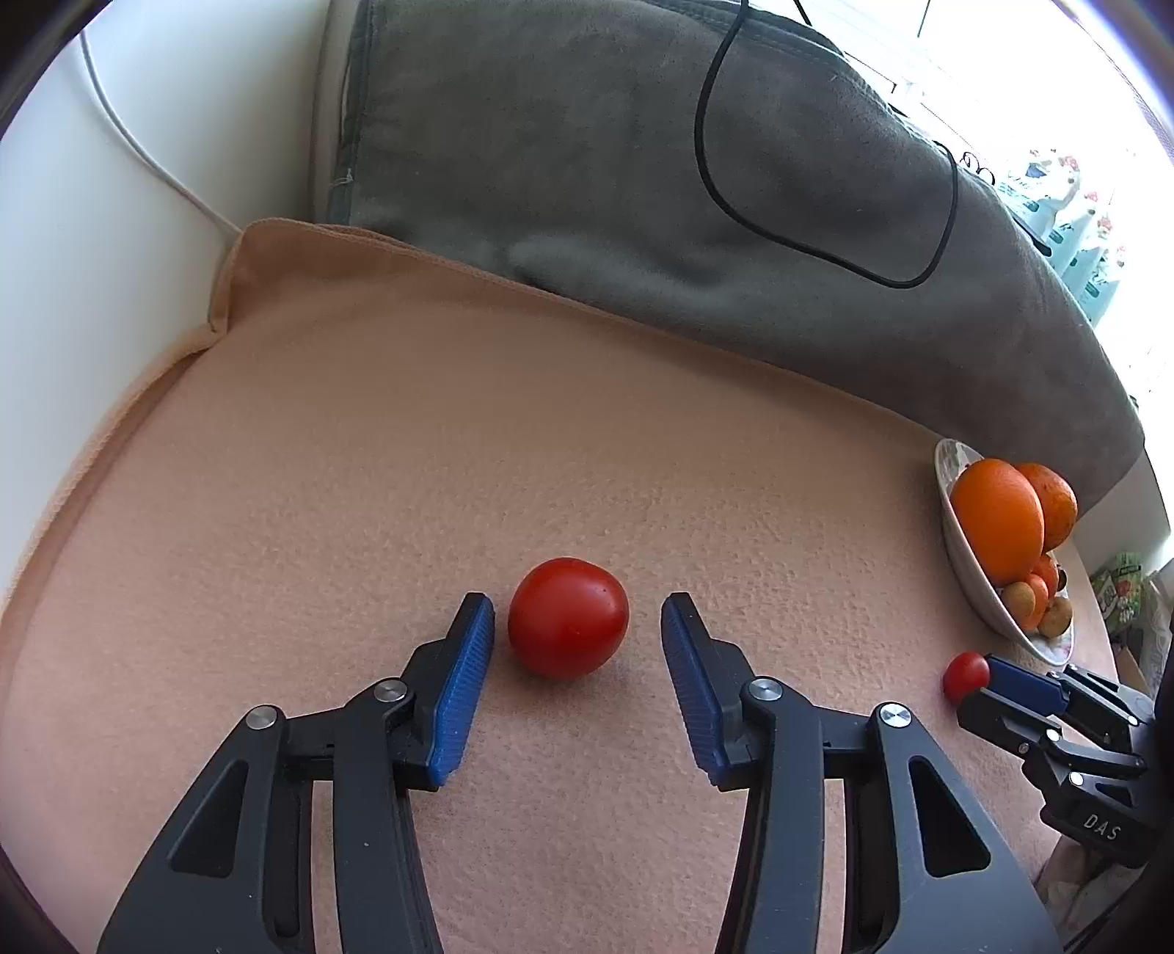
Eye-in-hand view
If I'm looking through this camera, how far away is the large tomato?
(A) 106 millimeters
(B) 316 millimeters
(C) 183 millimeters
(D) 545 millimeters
(A)
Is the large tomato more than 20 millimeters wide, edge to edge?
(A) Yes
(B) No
(A)
